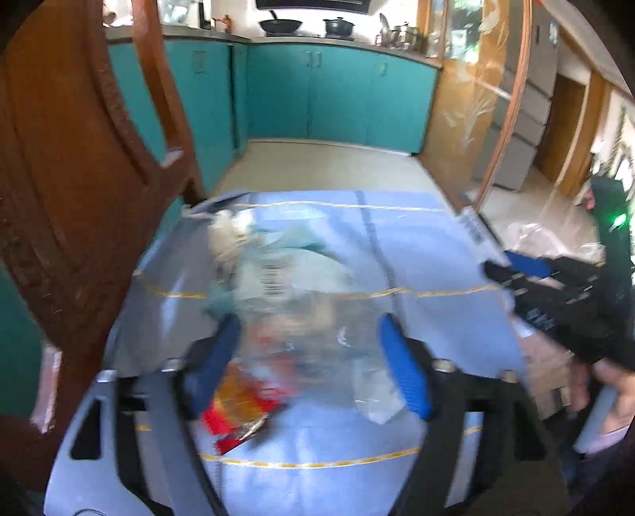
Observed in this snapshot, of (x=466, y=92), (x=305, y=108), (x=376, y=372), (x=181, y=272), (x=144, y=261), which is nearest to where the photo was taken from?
(x=376, y=372)

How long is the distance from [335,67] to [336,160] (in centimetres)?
65.0

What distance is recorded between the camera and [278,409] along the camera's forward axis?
0.517 ft

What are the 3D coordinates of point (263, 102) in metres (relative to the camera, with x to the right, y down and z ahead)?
(-0.302, -1.037, 1.389)

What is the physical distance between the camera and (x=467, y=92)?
0.918 m

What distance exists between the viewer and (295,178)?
49.97 inches

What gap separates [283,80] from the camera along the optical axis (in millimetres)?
1281

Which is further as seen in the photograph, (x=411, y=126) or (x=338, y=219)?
(x=411, y=126)

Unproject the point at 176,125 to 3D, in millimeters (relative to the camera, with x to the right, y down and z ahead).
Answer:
(-169, -168, 247)

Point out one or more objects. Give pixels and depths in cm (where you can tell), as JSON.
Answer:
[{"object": "chair", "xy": [79, 178]}, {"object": "blue cloth", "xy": [417, 246], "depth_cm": 28.7}]

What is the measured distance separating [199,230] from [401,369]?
29.1 centimetres

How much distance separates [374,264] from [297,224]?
109 millimetres

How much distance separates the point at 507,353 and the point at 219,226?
0.326 meters

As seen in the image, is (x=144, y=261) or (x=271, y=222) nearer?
(x=144, y=261)

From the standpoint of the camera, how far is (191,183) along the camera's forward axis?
0.298 meters

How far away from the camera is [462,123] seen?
1.038 m

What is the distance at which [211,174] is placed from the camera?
1.043 metres

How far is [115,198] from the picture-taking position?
0.505 ft
